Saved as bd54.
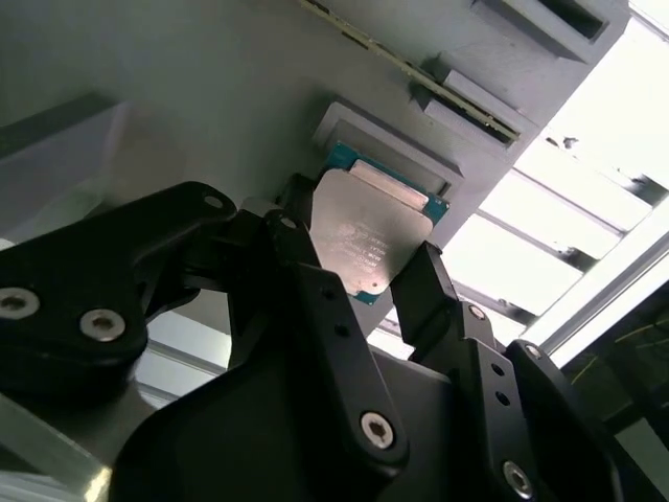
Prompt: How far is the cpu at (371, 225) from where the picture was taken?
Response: about 14.2 centimeters

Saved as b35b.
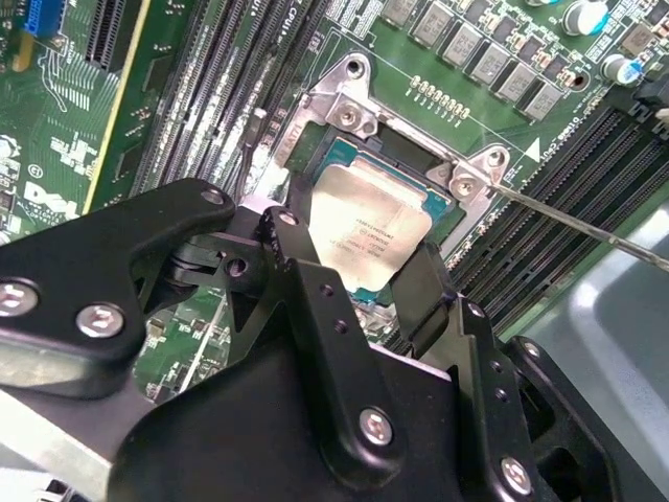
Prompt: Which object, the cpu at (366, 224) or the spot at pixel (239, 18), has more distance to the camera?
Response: the cpu at (366, 224)

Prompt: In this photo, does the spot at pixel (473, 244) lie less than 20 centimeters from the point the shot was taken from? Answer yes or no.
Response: yes

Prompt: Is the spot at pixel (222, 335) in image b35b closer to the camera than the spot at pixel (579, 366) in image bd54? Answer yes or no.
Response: yes

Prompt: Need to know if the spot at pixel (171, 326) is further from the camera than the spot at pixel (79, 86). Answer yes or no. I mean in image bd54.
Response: yes

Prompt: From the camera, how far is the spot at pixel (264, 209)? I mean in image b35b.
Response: about 12.5 centimeters

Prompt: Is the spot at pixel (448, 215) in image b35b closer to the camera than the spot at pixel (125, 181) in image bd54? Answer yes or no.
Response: yes

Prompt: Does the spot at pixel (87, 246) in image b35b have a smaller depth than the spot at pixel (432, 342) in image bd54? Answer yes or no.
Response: yes

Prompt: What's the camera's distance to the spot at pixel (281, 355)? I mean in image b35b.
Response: about 7.6 centimeters

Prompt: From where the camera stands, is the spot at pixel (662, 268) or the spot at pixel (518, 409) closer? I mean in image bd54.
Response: the spot at pixel (518, 409)

